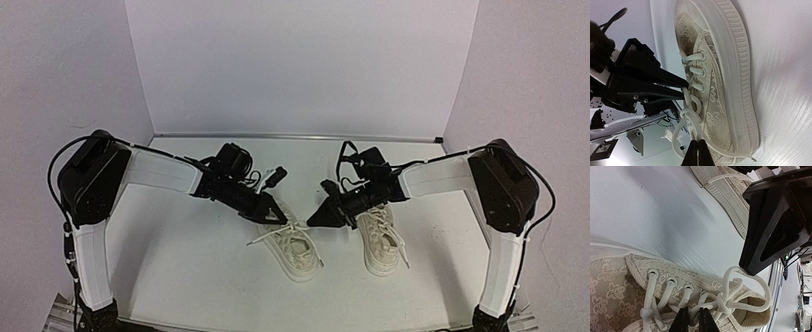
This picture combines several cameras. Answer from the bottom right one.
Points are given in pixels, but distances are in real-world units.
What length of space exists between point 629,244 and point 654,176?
103 mm

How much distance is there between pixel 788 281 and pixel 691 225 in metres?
0.525

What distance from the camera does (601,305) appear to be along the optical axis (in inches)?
2.90

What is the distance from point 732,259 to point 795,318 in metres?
0.717

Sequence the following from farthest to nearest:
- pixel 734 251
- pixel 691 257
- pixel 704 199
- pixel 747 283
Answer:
1. pixel 747 283
2. pixel 734 251
3. pixel 704 199
4. pixel 691 257

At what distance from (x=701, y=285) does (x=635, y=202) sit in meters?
0.121

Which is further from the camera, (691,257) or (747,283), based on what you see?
(747,283)

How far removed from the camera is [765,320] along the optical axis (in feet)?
0.472

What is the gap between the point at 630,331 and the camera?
0.247 ft

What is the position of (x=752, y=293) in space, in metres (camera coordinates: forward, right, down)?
(0.144, 0.060, 0.051)

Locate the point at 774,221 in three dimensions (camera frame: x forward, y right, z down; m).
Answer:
(0.099, 0.061, -0.022)

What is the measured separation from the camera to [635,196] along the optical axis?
0.468 ft

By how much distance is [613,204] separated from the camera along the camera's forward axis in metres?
0.124

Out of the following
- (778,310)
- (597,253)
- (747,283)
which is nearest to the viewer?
(597,253)

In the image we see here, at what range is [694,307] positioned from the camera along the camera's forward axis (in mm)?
96

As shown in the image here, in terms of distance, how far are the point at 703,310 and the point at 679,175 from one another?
199mm

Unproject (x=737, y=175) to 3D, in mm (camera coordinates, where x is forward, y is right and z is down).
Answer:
(203, 64, -126)

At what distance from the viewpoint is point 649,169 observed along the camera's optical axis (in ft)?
0.523

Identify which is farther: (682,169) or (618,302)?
(682,169)

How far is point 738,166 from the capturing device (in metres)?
0.101

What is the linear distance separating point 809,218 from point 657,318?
0.160 meters

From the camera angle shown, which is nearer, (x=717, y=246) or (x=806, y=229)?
(x=806, y=229)

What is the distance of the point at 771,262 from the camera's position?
114 mm
